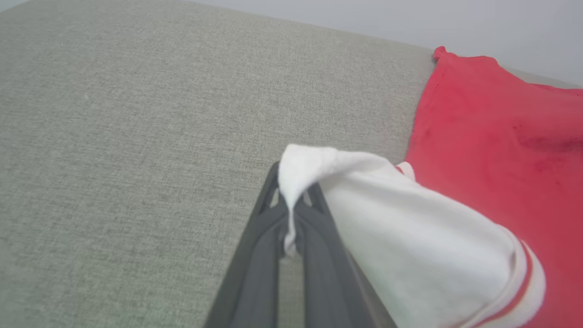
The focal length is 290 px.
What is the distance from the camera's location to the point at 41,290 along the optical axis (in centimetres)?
12.8

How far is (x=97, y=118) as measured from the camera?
19.4cm

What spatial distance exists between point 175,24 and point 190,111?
6.38 inches

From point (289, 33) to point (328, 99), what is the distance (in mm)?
140

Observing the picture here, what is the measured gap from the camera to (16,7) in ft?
1.03

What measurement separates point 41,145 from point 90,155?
32 mm

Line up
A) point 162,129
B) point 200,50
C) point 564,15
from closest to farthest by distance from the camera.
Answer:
point 162,129, point 200,50, point 564,15

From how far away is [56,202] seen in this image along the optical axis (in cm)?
15.3

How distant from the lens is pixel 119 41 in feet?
0.87

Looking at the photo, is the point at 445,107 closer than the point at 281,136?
No

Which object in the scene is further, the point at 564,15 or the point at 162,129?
the point at 564,15

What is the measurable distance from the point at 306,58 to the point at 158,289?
24.3 centimetres

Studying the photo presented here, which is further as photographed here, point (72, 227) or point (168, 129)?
point (168, 129)

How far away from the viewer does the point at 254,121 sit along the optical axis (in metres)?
0.21

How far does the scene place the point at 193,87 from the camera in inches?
9.02

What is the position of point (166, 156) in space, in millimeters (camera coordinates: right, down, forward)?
(-77, -5, 181)

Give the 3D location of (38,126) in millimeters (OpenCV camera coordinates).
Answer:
(-162, -24, 184)

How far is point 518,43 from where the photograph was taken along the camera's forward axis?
1.756ft

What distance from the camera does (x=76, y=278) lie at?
0.13 metres

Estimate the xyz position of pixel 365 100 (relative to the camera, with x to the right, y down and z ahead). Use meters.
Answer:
(0.065, -0.057, 0.252)

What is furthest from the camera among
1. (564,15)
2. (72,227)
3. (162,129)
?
(564,15)

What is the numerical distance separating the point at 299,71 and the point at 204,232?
178 millimetres

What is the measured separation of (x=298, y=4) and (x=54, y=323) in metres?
0.55
